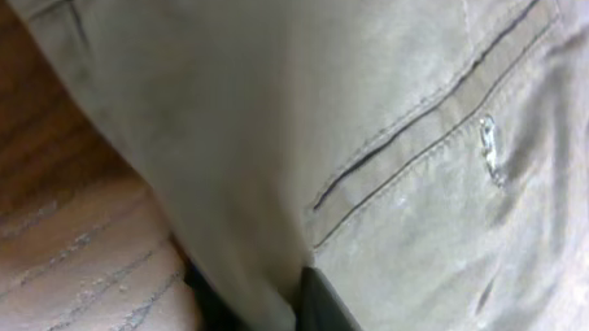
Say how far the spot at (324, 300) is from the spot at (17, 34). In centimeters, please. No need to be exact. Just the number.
9
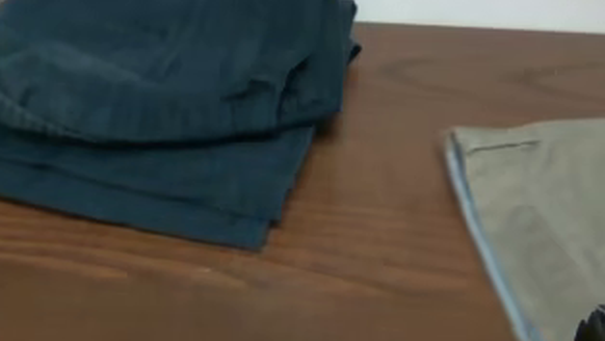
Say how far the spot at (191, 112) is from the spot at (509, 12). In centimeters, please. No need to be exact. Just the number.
35
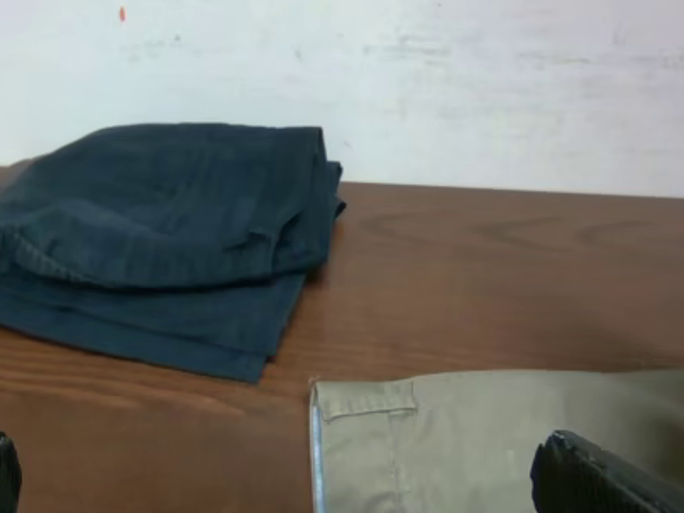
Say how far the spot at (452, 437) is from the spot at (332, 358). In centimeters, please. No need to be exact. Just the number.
9
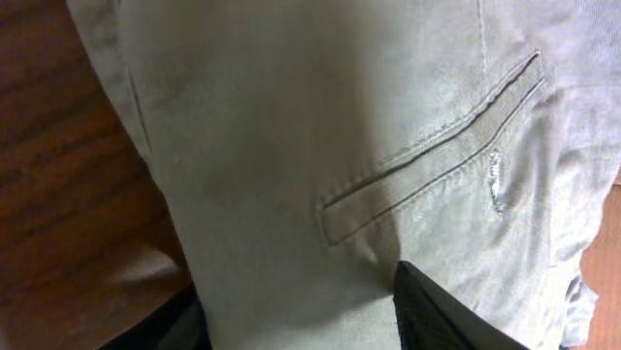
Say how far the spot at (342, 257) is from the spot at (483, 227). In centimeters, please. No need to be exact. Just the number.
7
